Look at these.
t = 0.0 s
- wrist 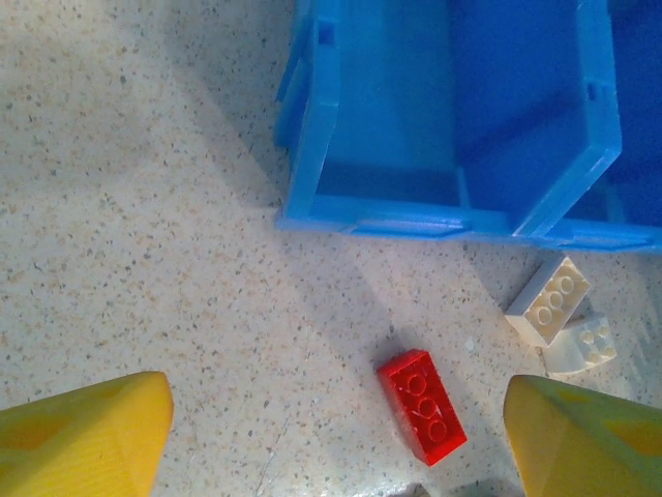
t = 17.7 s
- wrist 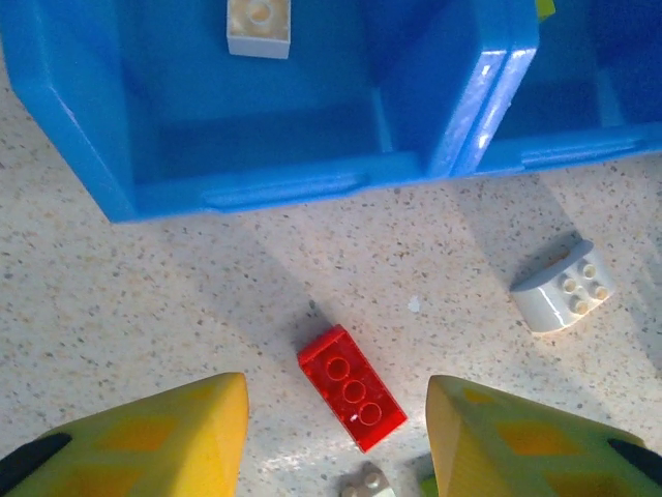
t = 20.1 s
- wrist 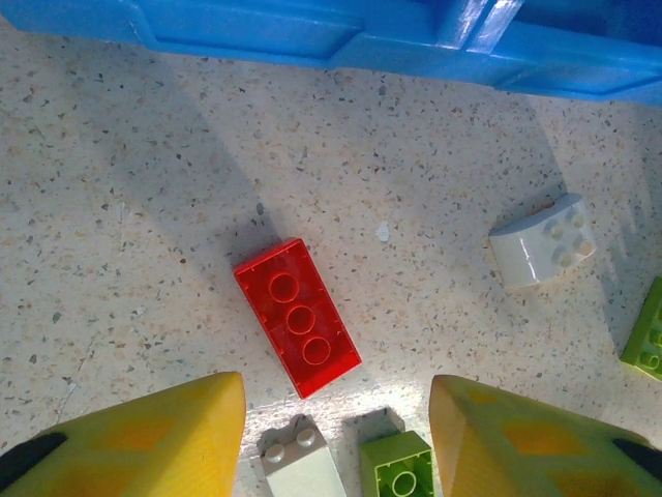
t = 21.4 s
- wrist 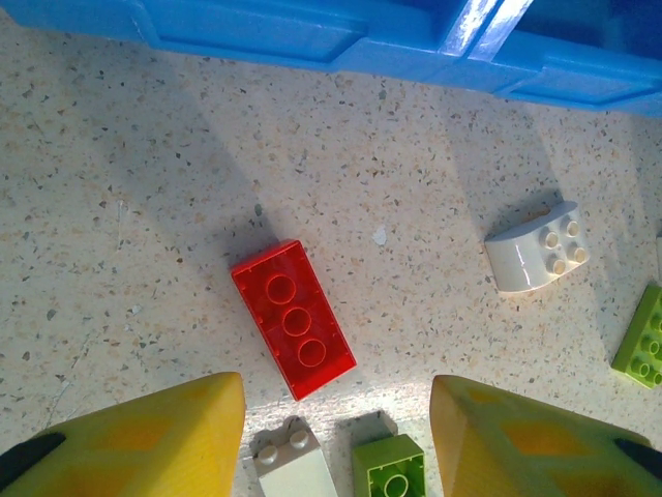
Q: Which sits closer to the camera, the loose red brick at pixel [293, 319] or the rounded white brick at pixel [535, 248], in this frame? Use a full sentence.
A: Comparing how far the loose red brick at pixel [293, 319] and the rounded white brick at pixel [535, 248] are from the camera, the nearer is the loose red brick.
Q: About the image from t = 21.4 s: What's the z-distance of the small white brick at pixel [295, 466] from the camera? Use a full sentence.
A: Looking through the camera, the small white brick at pixel [295, 466] is about 18.5 centimetres away.
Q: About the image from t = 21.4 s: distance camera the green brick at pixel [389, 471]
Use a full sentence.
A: In camera coordinates, the green brick at pixel [389, 471] has a depth of 19.7 centimetres.
